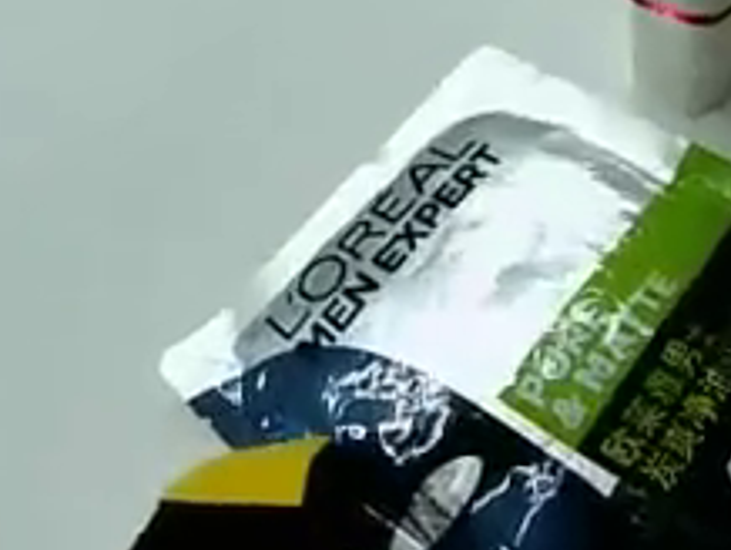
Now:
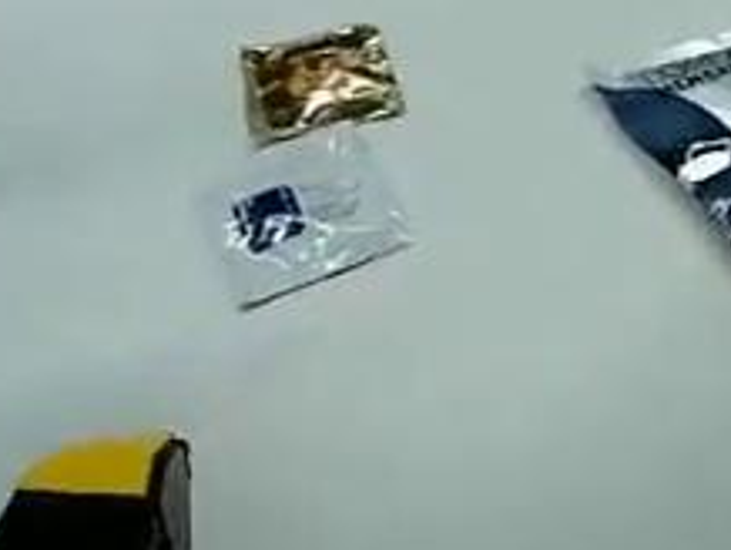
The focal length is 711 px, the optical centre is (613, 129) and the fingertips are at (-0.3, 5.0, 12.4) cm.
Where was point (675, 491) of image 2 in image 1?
out of view
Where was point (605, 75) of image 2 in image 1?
[204, 364]
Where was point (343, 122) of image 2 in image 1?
out of view
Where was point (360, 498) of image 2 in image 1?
out of view
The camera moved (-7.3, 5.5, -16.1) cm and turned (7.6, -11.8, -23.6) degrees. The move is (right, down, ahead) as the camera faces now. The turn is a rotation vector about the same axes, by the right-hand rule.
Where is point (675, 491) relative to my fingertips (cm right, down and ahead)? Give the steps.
In image 1: out of view, so can't triangulate
Depth by eye ≈ 17.9 cm
Right of the camera ≈ 1.7 cm
Down from the camera ≈ 10.1 cm
From the fingertips = (right, down, depth) - fingertips = (1.7, 10.1, 17.9) - (-0.3, 5.0, 12.4) = (2.0, 5.1, 5.5) cm
Would the fingertips close on that exact spot? no
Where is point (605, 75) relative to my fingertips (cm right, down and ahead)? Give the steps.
In image 1: (204, 364)
Lens distortion: too large to triangulate
Depth by eye ≈ 30.8 cm
Right of the camera = (x - centre x) * depth / focal length = (605 - 613) * 30.8 / 711 = -0.3 cm
Down from the camera = (y - centre y) * depth / focal length = (75 - 129) * 30.8 / 711 = -2.3 cm
From the fingertips = (right, down, depth) - fingertips = (-0.3, -2.3, 30.8) - (-0.3, 5.0, 12.4) = (0.0, -7.3, 18.4) cm
Would the fingertips close on that exact spot? no
